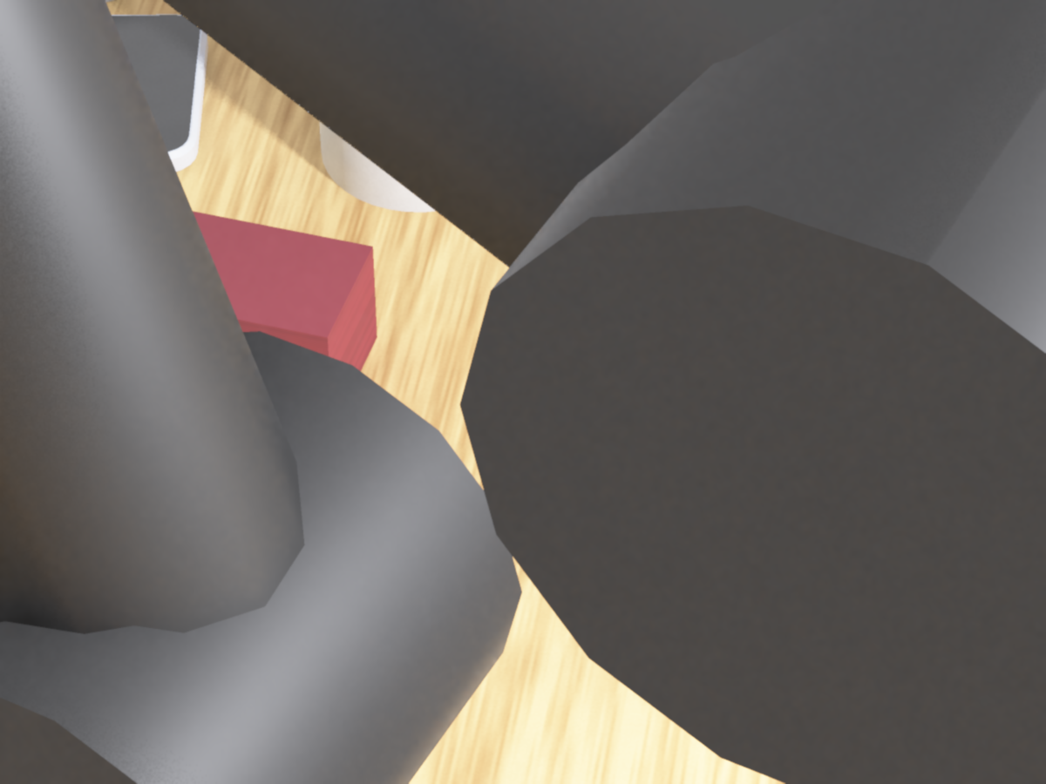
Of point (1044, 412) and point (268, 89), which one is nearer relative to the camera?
point (1044, 412)

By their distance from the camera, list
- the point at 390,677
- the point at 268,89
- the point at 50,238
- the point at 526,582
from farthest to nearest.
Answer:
the point at 268,89
the point at 526,582
the point at 390,677
the point at 50,238

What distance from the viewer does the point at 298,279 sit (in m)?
0.87

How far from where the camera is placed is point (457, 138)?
16.08 inches

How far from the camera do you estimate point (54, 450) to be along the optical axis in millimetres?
568

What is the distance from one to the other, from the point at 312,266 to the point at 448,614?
0.827ft

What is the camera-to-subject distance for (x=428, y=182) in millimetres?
420

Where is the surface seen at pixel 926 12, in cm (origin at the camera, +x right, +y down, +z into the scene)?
(4.8, -4.5, 38.2)

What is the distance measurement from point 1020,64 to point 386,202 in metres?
0.57

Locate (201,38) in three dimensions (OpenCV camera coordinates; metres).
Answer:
(-0.099, -0.109, 0.988)

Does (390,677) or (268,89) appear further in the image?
(268,89)

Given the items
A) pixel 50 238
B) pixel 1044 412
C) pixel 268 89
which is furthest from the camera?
pixel 268 89

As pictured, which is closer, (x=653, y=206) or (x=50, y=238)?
(x=653, y=206)

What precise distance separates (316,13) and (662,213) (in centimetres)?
7.0

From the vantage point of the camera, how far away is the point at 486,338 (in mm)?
392

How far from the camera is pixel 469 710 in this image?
0.80m

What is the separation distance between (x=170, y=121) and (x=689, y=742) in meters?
0.28

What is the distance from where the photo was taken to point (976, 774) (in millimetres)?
399

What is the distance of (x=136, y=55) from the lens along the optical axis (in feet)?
3.22

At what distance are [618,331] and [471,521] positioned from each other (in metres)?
0.27

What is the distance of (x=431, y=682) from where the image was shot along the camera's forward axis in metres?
0.63

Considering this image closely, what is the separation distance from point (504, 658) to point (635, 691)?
15.49 inches

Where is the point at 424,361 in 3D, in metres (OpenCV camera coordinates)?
(-0.028, -0.008, 0.894)
